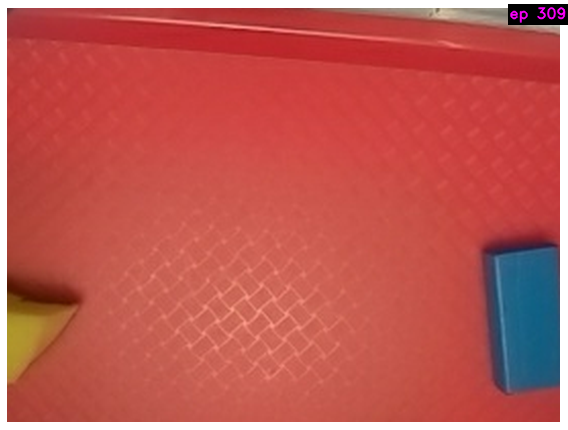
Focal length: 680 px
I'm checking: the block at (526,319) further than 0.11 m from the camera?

Yes.

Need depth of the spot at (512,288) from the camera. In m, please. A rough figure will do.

About 0.28 m.

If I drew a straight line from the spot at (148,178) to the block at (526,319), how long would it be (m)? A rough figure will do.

About 0.17 m.

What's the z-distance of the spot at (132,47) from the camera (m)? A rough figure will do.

About 0.29 m.

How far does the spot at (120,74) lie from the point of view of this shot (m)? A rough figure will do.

About 0.29 m.

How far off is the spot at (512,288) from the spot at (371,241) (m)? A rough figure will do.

About 0.06 m.

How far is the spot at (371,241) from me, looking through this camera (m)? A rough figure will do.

About 0.29 m.

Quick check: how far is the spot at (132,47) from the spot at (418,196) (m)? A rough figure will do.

About 0.14 m.

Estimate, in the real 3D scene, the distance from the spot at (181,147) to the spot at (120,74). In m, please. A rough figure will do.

About 0.04 m.

